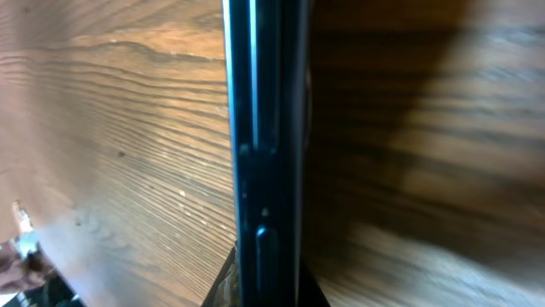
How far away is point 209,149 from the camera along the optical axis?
14.5 cm

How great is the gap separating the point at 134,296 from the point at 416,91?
317 millimetres

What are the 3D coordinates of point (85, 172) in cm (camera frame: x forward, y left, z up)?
(28.0, 15.9, -1.6)

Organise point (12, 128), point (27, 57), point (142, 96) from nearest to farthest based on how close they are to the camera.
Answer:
point (142, 96) → point (27, 57) → point (12, 128)

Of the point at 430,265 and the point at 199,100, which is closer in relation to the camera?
the point at 430,265

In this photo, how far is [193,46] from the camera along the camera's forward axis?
128 millimetres

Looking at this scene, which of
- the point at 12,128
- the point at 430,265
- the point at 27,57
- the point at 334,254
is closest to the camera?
the point at 430,265

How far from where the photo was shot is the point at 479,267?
0.082 m

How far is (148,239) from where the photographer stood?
232 mm

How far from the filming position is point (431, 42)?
7.2 centimetres

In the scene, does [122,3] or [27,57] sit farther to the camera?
[27,57]

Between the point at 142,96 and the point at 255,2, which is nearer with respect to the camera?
the point at 255,2

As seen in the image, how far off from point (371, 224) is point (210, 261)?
10.9cm

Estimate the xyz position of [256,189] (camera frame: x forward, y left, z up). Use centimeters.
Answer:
(6.2, 0.3, -0.7)

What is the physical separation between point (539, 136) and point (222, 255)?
142mm

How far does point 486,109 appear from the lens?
2.73 inches

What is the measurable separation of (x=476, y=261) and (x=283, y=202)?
0.057 m

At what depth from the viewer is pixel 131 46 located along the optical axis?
0.521 feet

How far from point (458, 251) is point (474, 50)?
0.051 meters

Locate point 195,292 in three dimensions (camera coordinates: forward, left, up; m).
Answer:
(0.209, 0.049, -0.088)

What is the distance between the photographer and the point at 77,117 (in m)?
0.247

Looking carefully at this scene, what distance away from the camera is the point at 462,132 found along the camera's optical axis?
7.4cm

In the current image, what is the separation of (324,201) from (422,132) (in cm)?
4.1
